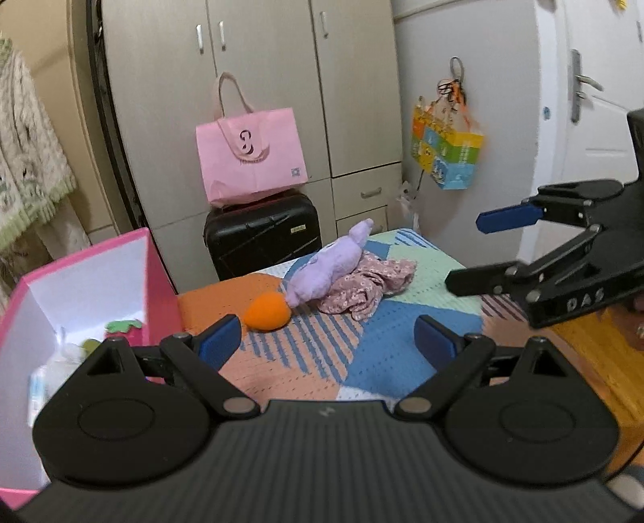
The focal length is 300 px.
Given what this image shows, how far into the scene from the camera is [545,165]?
63.0 centimetres

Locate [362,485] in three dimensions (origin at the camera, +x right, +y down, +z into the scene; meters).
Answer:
(0.006, 0.040, 0.039)

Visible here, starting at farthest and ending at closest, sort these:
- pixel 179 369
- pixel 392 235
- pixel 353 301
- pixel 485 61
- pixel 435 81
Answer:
pixel 435 81
pixel 485 61
pixel 392 235
pixel 353 301
pixel 179 369

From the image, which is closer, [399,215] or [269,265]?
[269,265]

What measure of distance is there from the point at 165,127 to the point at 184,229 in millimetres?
363

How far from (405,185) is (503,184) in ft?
1.783

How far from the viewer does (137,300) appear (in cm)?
32.3

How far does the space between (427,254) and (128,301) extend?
1.320ft

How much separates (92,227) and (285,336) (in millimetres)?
1087

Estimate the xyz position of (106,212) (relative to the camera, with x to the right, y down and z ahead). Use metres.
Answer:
(-0.837, -0.138, 0.923)

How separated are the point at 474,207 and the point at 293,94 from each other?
723mm

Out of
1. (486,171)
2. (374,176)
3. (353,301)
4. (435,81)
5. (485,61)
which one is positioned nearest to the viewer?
(353,301)

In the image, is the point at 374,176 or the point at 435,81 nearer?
the point at 435,81

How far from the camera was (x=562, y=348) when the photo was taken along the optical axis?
22.6 cm

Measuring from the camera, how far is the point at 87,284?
282 mm

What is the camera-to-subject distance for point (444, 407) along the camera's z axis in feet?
0.197

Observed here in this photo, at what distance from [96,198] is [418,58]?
1.327 meters

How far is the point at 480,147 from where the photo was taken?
77.5cm

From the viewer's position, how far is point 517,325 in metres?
0.265

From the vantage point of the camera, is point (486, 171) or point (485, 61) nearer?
point (485, 61)

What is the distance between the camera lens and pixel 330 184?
3.790 feet

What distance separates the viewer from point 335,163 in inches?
44.10

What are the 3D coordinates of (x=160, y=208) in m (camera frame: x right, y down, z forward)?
(-0.562, -0.135, 0.913)
